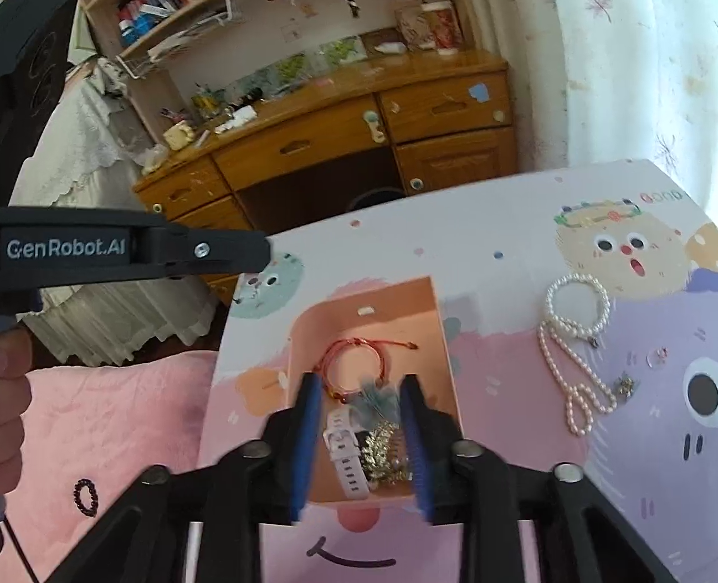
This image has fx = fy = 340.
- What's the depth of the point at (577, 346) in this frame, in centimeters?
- Somewhere near 25.1 centimeters.
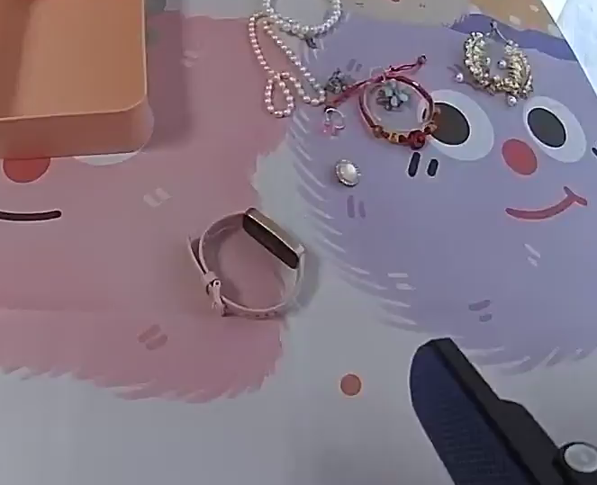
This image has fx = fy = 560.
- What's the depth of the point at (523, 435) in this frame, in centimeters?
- Somewhere near 8.7 centimeters.
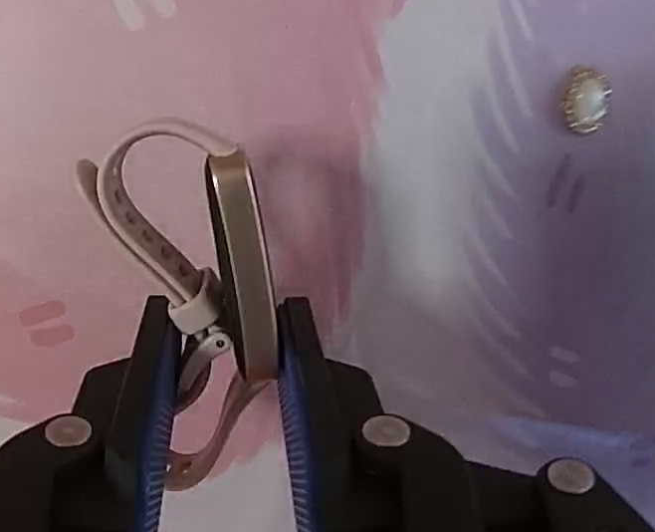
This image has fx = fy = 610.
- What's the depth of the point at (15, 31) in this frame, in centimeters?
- Somewhere near 15.6 centimeters.
